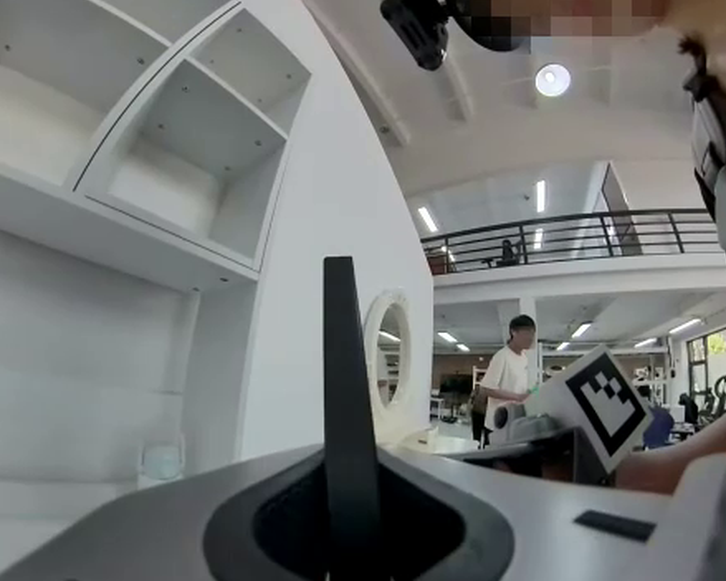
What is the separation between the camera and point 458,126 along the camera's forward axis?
14.006ft

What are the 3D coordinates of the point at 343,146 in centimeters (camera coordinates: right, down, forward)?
(-8.8, -69.8, 114.3)

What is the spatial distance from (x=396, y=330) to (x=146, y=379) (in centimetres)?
129.0

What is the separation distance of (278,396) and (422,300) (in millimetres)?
1631

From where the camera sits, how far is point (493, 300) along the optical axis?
11.433 feet

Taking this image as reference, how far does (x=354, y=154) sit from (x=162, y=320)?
1165mm

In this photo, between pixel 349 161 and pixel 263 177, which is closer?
pixel 263 177

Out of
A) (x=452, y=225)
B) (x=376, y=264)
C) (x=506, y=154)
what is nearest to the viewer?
(x=376, y=264)

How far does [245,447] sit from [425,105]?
539.8cm

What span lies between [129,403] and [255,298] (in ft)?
1.161

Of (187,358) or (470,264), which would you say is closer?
(187,358)

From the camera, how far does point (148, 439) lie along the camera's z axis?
0.352 meters

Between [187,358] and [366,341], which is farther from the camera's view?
[366,341]

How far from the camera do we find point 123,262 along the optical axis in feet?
1.090

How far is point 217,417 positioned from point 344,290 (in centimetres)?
38.9

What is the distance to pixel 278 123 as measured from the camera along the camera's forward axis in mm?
547

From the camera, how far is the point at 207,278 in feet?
1.290

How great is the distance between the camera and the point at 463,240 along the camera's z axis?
434.6 centimetres

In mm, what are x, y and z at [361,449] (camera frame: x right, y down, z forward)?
(0, 53, 73)

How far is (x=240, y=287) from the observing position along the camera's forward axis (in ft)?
1.365

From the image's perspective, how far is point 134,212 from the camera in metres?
0.236

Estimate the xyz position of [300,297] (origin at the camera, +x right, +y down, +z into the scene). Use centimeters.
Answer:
(-12.4, 1.2, 48.3)

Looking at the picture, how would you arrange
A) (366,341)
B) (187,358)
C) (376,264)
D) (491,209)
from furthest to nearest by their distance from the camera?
(491,209) > (376,264) > (366,341) > (187,358)
